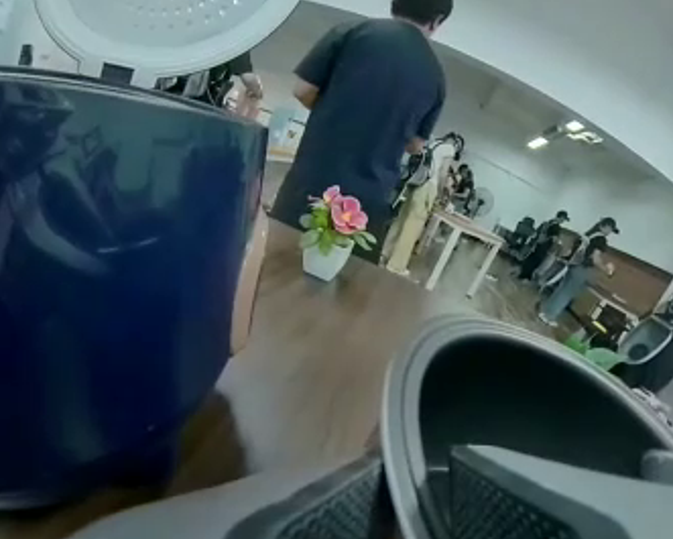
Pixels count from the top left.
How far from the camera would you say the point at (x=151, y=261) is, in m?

0.113 m.

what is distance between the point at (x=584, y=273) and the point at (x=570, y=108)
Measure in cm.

Close to 209.3 cm.

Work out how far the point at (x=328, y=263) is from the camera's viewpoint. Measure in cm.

About 50.1 cm from the camera.

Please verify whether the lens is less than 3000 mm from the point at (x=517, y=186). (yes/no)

no

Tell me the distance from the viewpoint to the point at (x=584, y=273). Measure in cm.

Looks like 301.8 cm.

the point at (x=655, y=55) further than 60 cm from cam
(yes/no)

yes

